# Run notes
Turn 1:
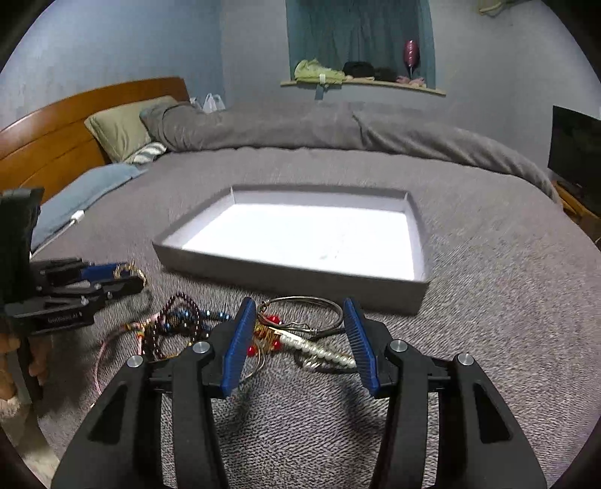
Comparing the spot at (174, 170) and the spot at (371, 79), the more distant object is the spot at (371, 79).
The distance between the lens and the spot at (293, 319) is 7 inches.
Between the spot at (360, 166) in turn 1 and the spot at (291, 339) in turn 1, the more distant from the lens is the spot at (360, 166) in turn 1.
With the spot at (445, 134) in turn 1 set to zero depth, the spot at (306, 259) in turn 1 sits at -12 inches.
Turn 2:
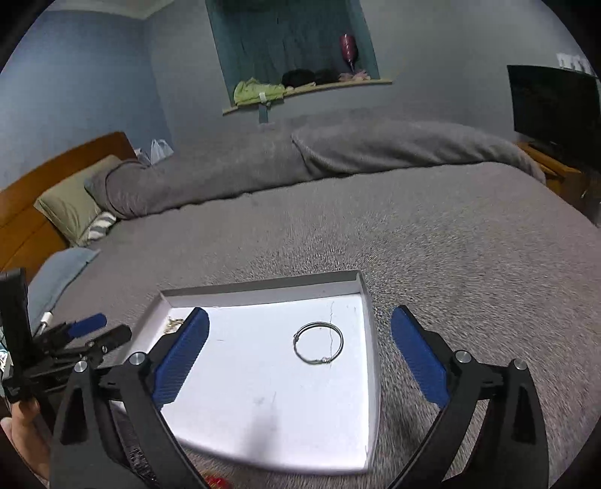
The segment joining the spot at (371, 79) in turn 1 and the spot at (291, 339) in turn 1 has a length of 94 inches.
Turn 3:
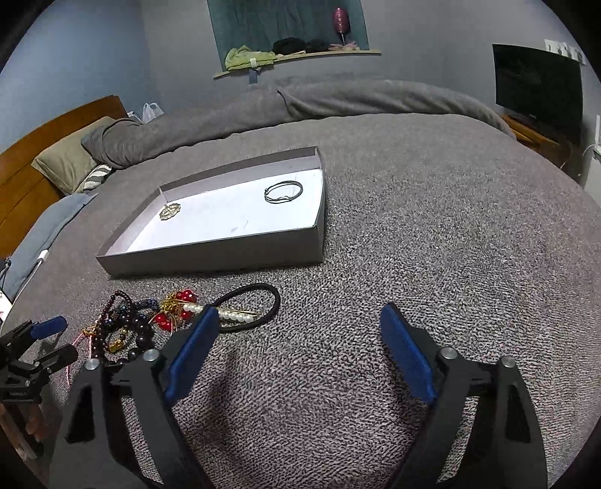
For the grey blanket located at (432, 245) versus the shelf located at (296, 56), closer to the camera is the grey blanket.
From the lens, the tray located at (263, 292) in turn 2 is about 11 inches away.
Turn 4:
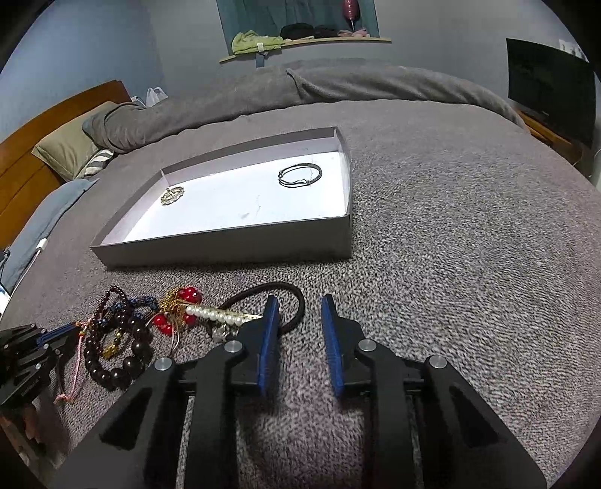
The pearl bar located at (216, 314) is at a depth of 5 inches.
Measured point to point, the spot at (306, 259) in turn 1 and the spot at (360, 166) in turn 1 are 14 inches apart.
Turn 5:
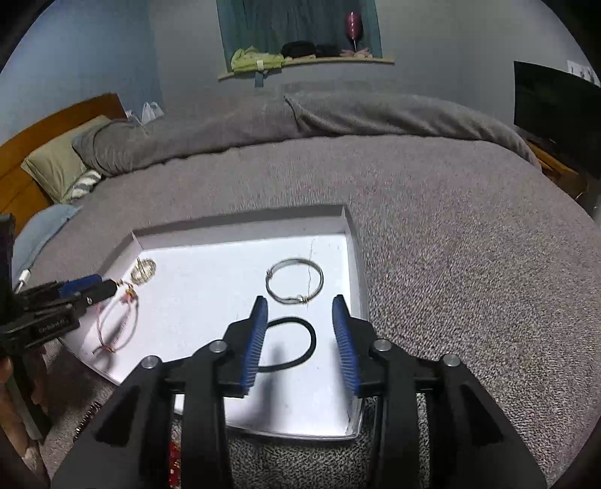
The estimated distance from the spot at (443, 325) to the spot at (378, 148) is 16 inches.
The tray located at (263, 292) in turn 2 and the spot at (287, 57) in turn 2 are 110 inches apart.
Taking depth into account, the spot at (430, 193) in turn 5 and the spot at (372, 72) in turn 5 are 81 inches apart.
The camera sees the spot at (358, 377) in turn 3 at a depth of 4 inches.
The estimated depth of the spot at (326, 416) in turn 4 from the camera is 3 inches.
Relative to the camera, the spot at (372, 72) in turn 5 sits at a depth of 62 inches.
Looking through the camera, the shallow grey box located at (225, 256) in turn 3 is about 7 inches away.
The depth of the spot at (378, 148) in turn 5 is 17 inches.
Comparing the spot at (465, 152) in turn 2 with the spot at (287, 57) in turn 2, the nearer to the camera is the spot at (465, 152) in turn 2.
